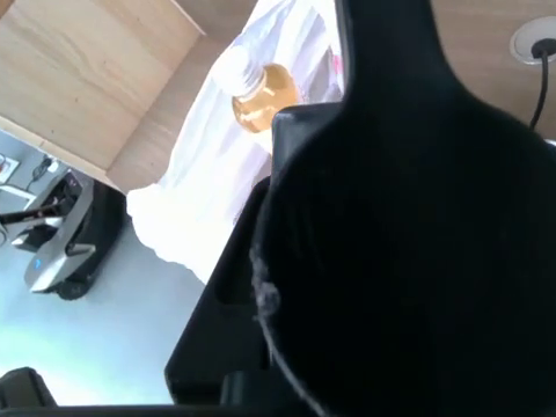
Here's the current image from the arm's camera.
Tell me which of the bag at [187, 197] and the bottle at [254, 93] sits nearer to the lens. the bottle
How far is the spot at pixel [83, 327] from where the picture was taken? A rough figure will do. 1.67 m
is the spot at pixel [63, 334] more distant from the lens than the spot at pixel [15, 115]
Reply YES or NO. YES
